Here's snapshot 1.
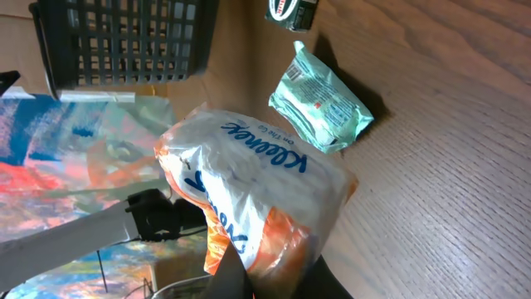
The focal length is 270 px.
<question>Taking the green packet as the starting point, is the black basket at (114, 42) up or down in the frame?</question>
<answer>up</answer>
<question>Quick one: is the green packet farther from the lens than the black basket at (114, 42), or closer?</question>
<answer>closer</answer>
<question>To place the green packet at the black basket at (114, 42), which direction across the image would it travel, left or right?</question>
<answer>left</answer>
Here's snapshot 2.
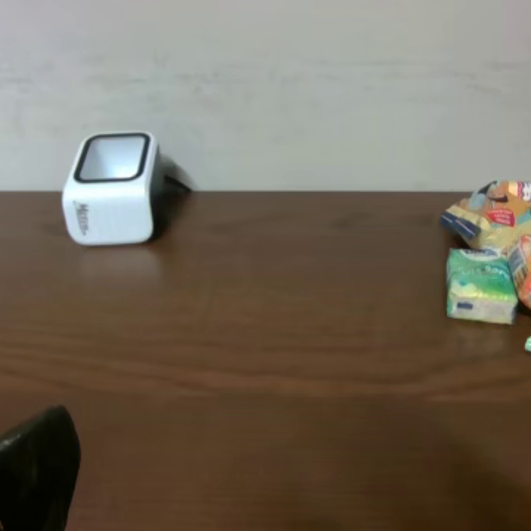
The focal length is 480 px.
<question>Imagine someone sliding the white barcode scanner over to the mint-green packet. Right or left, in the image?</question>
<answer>right</answer>
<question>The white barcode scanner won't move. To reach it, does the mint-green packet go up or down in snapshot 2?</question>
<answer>up</answer>
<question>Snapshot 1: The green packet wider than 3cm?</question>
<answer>yes</answer>
